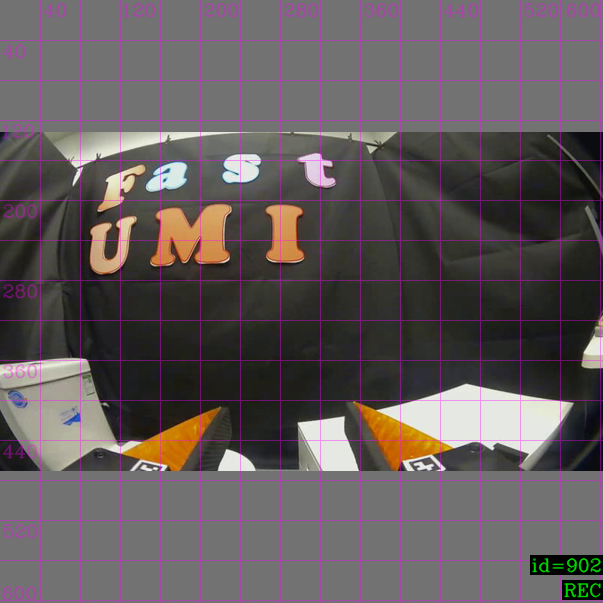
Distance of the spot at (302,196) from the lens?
about 123.5 cm

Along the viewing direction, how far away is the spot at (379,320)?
about 124.1 cm

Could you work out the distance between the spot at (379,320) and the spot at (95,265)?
about 176.4 cm

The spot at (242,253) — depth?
about 118.8 cm

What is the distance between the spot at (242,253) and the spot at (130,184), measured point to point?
about 104.5 cm

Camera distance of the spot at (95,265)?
about 108.3 cm

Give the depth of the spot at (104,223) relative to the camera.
about 108.4 cm

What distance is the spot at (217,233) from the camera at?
about 117.3 cm

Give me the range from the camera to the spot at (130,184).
about 109.7 cm

